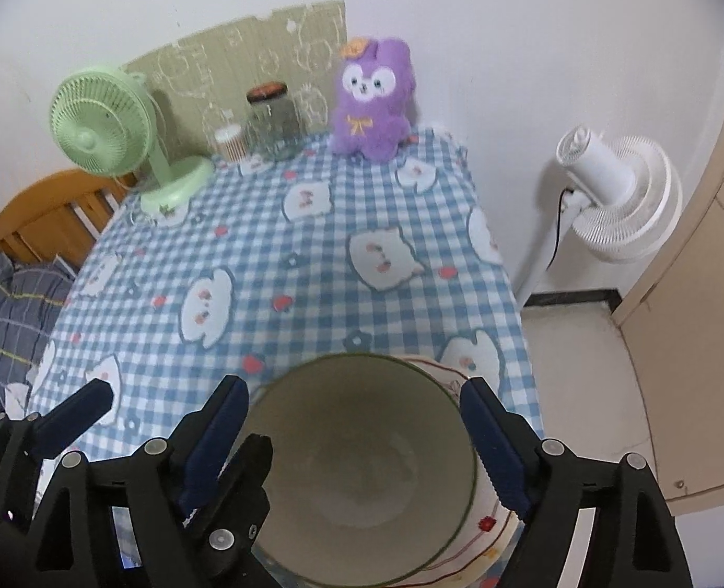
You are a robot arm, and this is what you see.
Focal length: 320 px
The surface at (x=485, y=540) and the white floor fan at (x=617, y=198): how much farther off is the second one in cm? Roughly is fine.
Answer:
28
